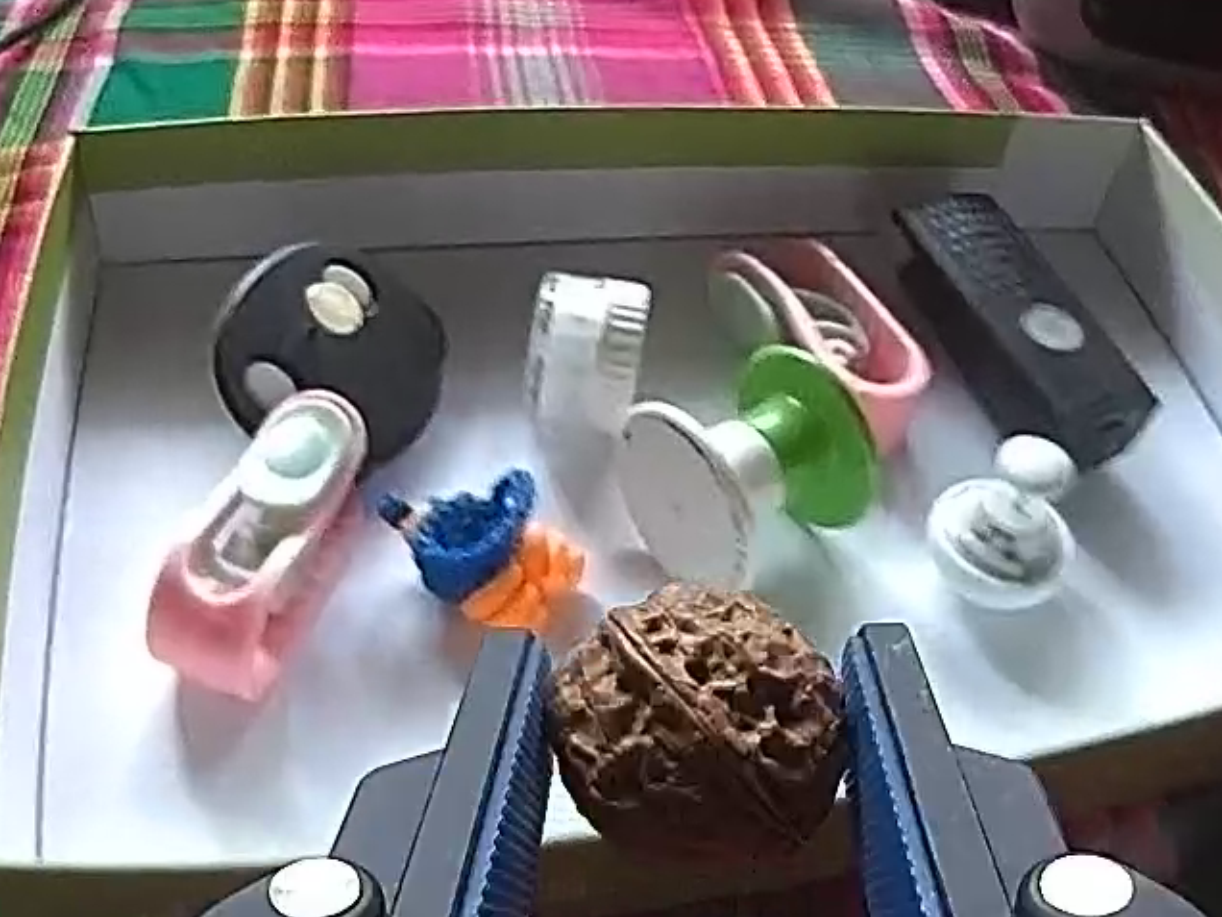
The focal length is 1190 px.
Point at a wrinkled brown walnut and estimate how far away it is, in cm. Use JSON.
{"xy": [698, 721], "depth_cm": 10.4}
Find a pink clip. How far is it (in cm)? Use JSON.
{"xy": [250, 566], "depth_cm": 16.3}
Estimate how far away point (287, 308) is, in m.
0.196
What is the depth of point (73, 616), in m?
0.171
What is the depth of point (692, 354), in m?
0.236
